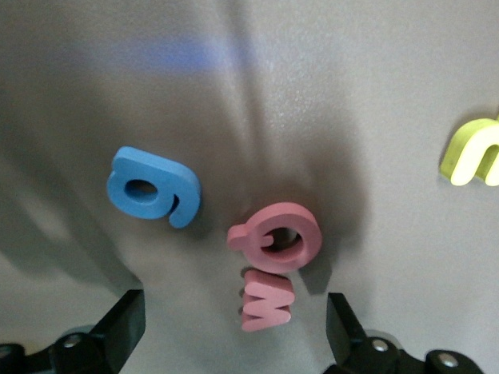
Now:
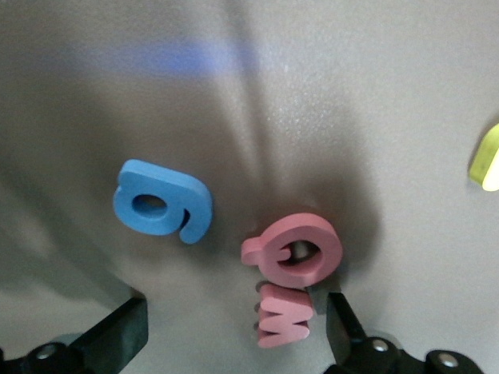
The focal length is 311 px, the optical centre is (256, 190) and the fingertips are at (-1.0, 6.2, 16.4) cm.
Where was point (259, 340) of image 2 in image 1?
[243, 323]
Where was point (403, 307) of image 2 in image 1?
[380, 295]
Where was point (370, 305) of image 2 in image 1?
[349, 293]
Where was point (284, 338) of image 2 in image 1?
[266, 322]
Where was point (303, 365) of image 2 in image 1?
[285, 350]
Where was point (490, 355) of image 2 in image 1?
[462, 343]
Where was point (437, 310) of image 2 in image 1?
[412, 299]
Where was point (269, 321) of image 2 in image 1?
[253, 305]
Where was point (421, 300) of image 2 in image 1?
[397, 289]
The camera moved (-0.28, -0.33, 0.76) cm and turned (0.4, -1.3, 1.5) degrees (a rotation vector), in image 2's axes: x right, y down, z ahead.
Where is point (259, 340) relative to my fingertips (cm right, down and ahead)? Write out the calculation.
Same point in image 1: (243, 323)
Lens distortion: small
Without the rotation = (243, 323) rotated by (-0.4, 1.3, -1.5) degrees = (254, 326)
Parallax in y = 326 - 340 = -14 px
Pixels from centre = 326 - 190 = 136 px
Depth = (focal length * move down - pixels from centre * move ahead) / parallax = (311 * (-0.33) - 136 * 0.76) / (-14) = (-102.63 - 103.36) / (-14) = -205.99 / (-14) = 14.7 cm
Right of the camera = (x - centre x) * depth / focal length = (259 - 256) * 14.7 / 311 = 0.1 cm
Down from the camera = (y - centre y) * depth / focal length = (340 - 190) * 14.7 / 311 = 7.1 cm
Offset = (right, down, depth) - fingertips = (0.1, 7.1, 14.7) - (-1.0, 6.2, 16.4) = (1.1, 0.9, -1.7) cm
Between the fingers? yes
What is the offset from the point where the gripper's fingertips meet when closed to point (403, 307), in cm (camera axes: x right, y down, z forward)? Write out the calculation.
Same point in image 1: (380, 295)
Lens distortion: small
Without the rotation = (380, 295) rotated by (-0.4, 1.3, -1.5) degrees = (391, 295)
Parallax in x = 391 - 403 = -12 px
Pixels from centre = 391 - 256 = 135 px
Depth = (focal length * move right - pixels from centre * move ahead) / parallax = (311 * (-0.28) - 135 * 0.76) / (-12) = (-87.08 - 102.6) / (-12) = -189.68 / (-12) = 15.8 cm
Right of the camera = (x - centre x) * depth / focal length = (403 - 256) * 15.8 / 311 = 7.5 cm
Down from the camera = (y - centre y) * depth / focal length = (307 - 190) * 15.8 / 311 = 5.9 cm
Offset = (right, down, depth) - fingertips = (7.5, 5.9, 15.8) - (-1.0, 6.2, 16.4) = (8.5, -0.3, -0.6) cm
Between the fingers? no
